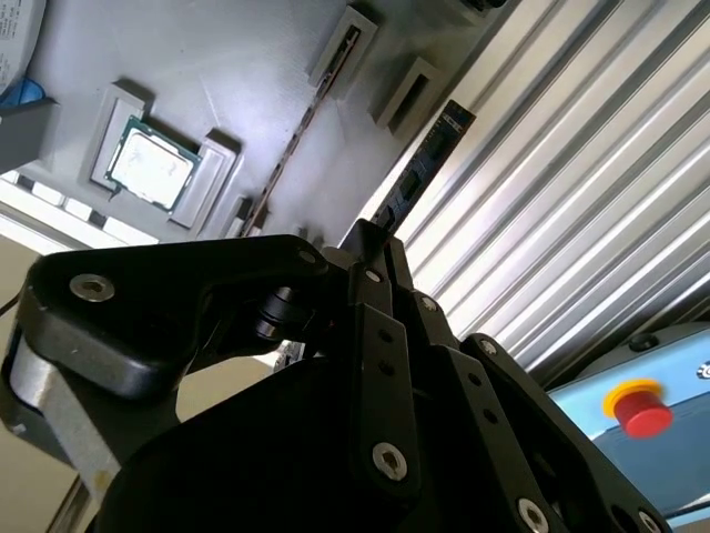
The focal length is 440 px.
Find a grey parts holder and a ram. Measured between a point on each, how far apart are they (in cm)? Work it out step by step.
Grey parts holder: pixel (223, 171), depth ≈ 22.6 cm
Ram: pixel (428, 166), depth ≈ 15.0 cm
Gap across the image ≈ 9.4 cm
Depth gap = 22.6 - 15.0 = 7.6 cm
Distance = √(gap across the image² + depth gap²) = √(9.4² + 7.6²) = 12.1 cm
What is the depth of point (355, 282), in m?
0.113
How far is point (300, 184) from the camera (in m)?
0.240
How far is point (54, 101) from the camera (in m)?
0.214
